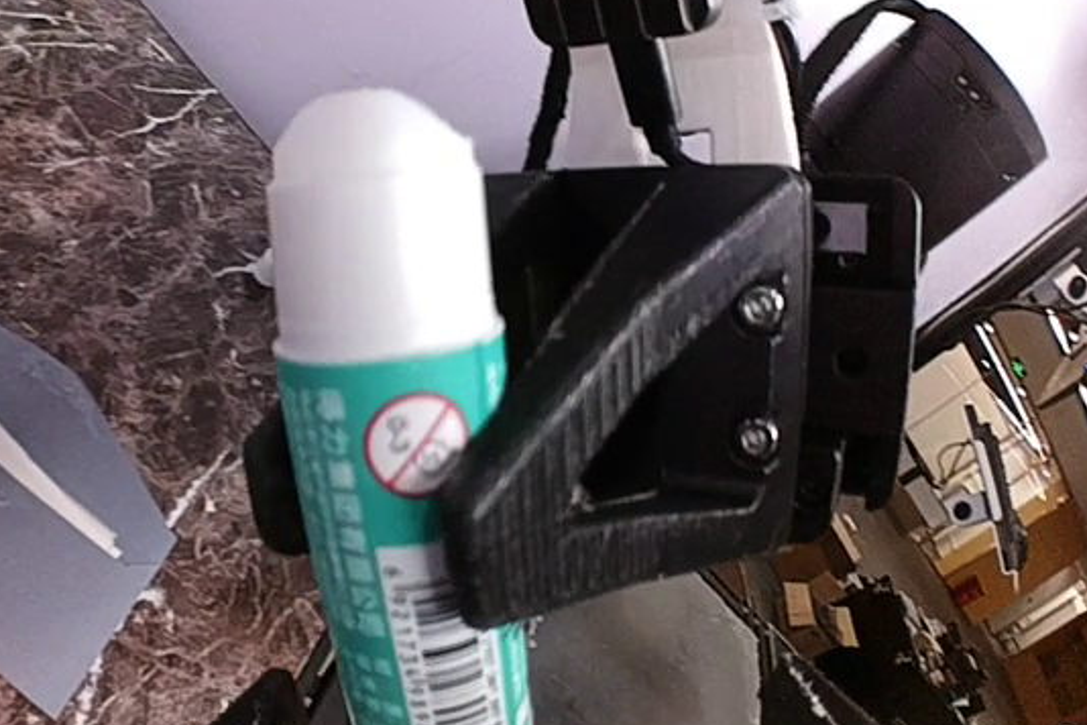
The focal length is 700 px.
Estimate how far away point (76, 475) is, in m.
0.315
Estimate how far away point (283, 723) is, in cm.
7.4
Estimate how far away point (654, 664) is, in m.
0.631
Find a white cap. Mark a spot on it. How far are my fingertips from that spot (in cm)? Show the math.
Where the fingertips would meet: pixel (536, 702), depth ≈ 9.2 cm
White cap: pixel (377, 202), depth ≈ 5.9 cm
Ahead = object depth - fingertip depth = 5.9 - 9.2 = -3.3 cm
Right of the fingertips ≈ -1.5 cm
Down from the fingertips ≈ -6.5 cm
Straight-line distance = sqrt(ahead^2 + right^2 + down^2) = sqrt((-3.3)^2 + (-1.5)^2 + (-6.5)^2) = 7.4 cm
